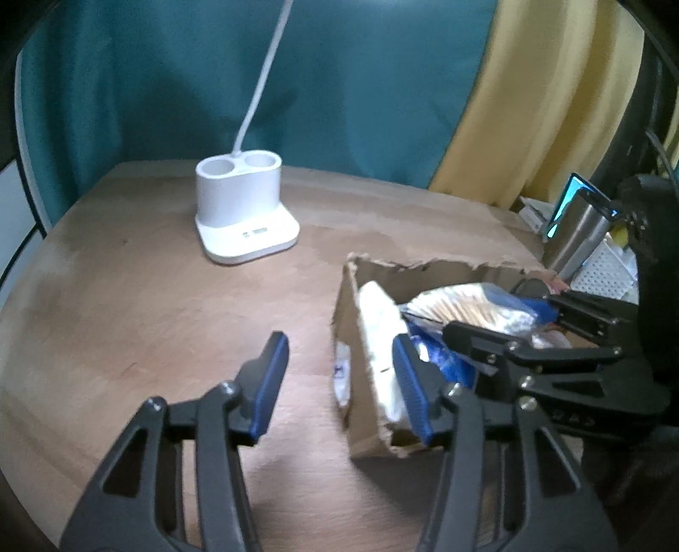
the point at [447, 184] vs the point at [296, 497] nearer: the point at [296, 497]
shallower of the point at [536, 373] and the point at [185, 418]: the point at [185, 418]
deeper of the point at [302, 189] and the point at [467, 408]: the point at [302, 189]
